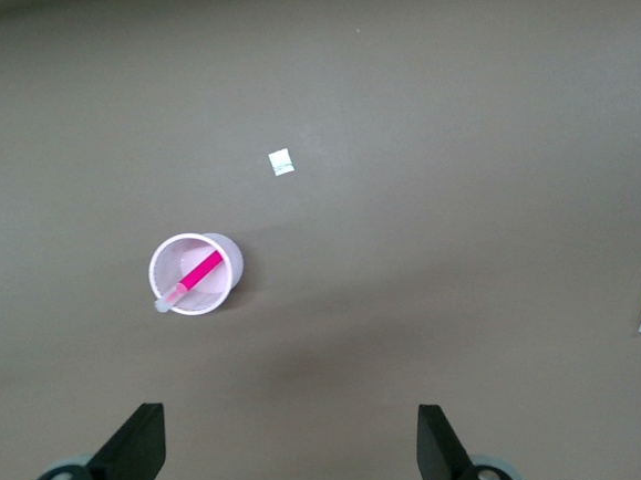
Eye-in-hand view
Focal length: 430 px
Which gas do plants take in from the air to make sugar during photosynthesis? Plants take in carbon dioxide.
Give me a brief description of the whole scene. The camera looks down at a plain grey-brown surface with only a few things on it. A pale container with a pink, pen-like item sits to the left, and a little pale square lies above it. Two dark gripper fingers reach in from the bottom edge.
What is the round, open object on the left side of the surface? It looks like a small white cup.
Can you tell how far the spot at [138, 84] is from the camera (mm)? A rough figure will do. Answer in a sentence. Along the camera's viewing axis, the spot at [138, 84] is 536 millimeters out.
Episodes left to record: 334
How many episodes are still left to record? There are 334 episodes left to record.
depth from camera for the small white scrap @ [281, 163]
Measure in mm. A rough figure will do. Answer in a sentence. Measured from the camera, the small white scrap @ [281, 163] is 548 millimeters away.
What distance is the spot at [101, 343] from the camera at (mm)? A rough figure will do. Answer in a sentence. Measured from the camera, the spot at [101, 343] is 561 millimeters away.
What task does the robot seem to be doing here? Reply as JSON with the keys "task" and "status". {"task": "possibly putting a pen-like item into a container or taking it out", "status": "unclear from one photo"}
